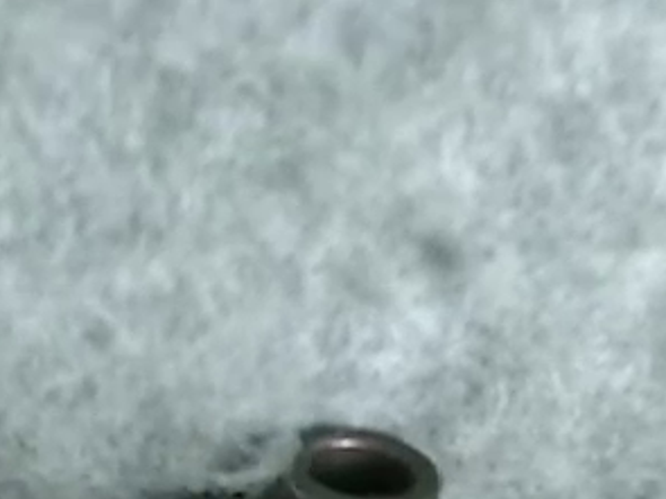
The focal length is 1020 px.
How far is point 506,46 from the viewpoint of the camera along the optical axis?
0.09 m

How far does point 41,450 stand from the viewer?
0.10 metres

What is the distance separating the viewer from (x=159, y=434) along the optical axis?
105 mm

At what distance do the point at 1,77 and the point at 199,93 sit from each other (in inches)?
0.70

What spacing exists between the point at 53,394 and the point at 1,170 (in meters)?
0.02

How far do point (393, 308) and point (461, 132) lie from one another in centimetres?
1.8

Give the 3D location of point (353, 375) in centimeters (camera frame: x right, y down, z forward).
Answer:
(0.2, 1.3, 10.2)

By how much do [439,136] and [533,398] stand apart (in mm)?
29

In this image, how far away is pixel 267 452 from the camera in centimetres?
10.5

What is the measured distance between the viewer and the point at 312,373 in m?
0.10

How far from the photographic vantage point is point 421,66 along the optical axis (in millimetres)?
92

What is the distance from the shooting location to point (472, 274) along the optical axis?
0.323ft

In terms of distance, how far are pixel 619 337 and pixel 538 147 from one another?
0.84 inches

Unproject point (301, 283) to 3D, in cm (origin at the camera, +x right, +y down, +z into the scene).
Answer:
(-0.3, 0.3, 9.9)

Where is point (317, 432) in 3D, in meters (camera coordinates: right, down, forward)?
(-0.002, 0.019, 0.105)

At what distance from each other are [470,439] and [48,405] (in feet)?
0.14

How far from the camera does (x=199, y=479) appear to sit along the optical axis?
10.6cm

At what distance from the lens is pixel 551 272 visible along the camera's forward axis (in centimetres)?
9.8
